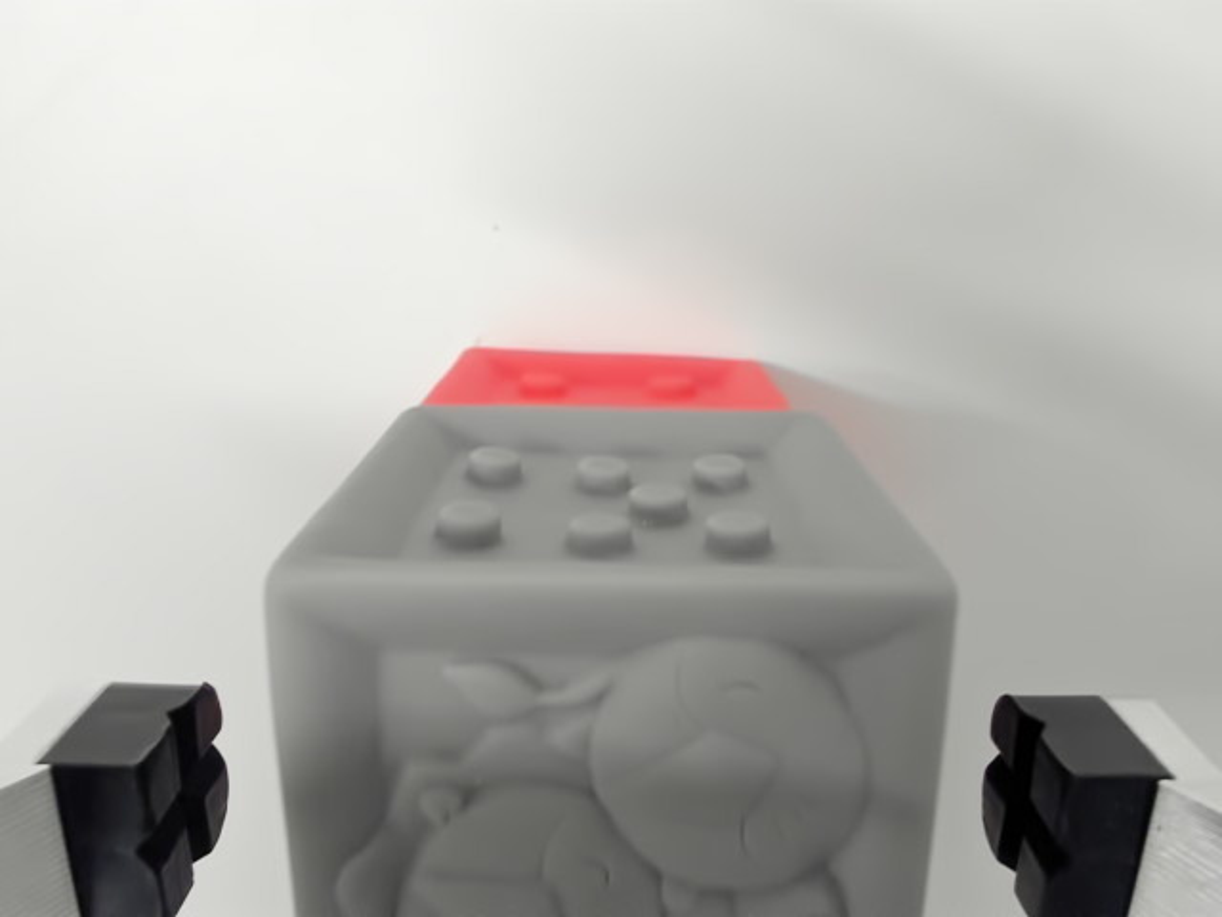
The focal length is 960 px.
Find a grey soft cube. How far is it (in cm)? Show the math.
Location: (638, 640)
Opposite edges: (272, 661), (948, 661)
Span in the image = 948 - 272 = 676 px
Physical span ≈ 5.3 cm
Distance from the camera = focal length * physical span / span in the image = 960 * 5.3 / 676 = 7.5 cm
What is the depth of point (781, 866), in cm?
8.1
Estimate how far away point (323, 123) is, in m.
0.16
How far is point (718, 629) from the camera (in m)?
0.08
